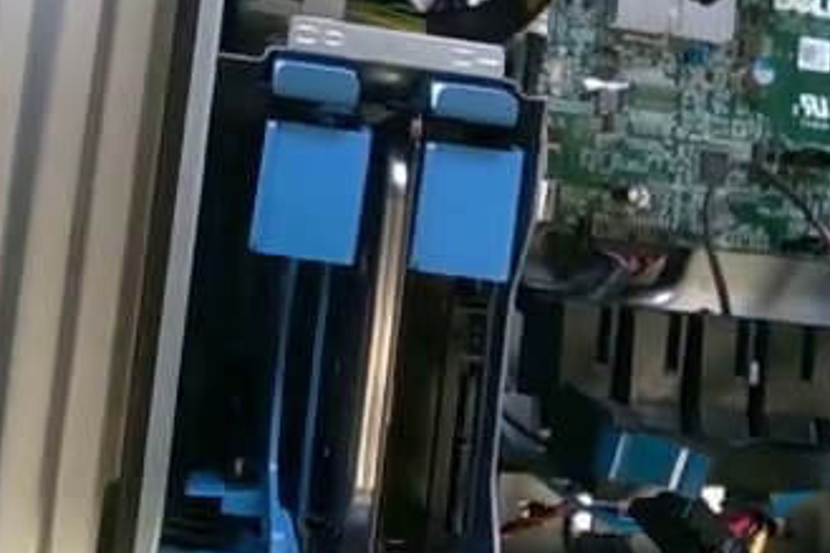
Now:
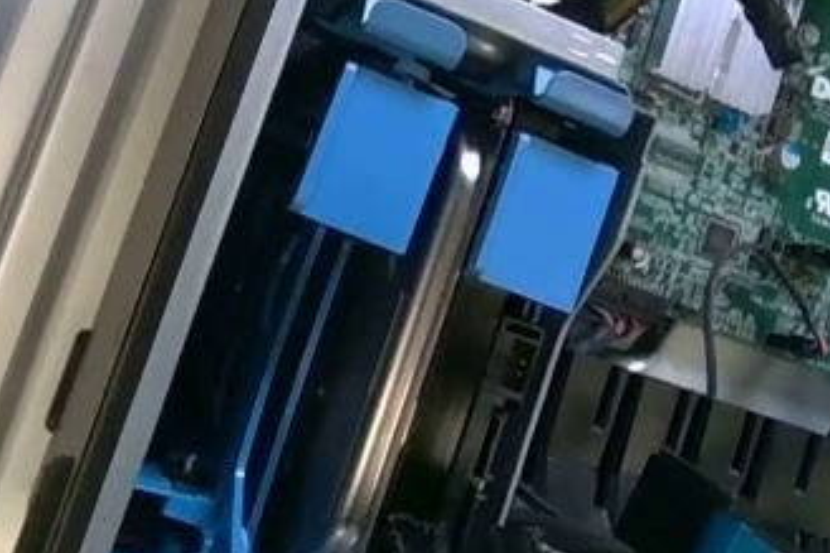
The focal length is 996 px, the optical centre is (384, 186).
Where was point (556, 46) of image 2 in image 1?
[443, 63]
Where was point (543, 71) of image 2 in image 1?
[436, 86]
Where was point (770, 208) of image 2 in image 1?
[758, 123]
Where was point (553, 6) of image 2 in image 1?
[481, 4]
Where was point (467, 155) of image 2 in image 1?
[397, 167]
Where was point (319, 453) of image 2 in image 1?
[330, 438]
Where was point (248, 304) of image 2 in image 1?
[253, 327]
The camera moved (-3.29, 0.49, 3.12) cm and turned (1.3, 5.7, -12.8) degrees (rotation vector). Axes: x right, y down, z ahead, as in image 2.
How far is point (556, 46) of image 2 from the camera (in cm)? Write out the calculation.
In image 1: (443, 63)
Lens distortion: small
Corrected for the turn = (443, 63) rotated by (-1.3, -5.7, 12.8) degrees = (368, 91)
Shift in x = 368 - 556 = -188 px
Pixels from centre = 368 - 384 = -16 px
Depth = (focal length * move right - pixels from centre * move ahead) / shift = (996 * (-3.29) - (-16) * 3.12) / (-188) = (-3276.84 - (-49.92)) / (-188) = -3226.92 / (-188) = 17.2 cm
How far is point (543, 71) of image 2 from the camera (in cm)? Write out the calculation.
In image 1: (436, 86)
Lens distortion: small
Corrected for the turn = (436, 86) rotated by (-1.3, -5.7, 12.8) degrees = (356, 112)
Shift in x = 356 - 543 = -187 px
Pixels from centre = 356 - 384 = -28 px
Depth = (focal length * move right - pixels from centre * move ahead) / shift = (996 * (-3.29) - (-28) * 3.12) / (-187) = (-3276.84 - (-87.36)) / (-187) = -3189.48 / (-187) = 17.1 cm
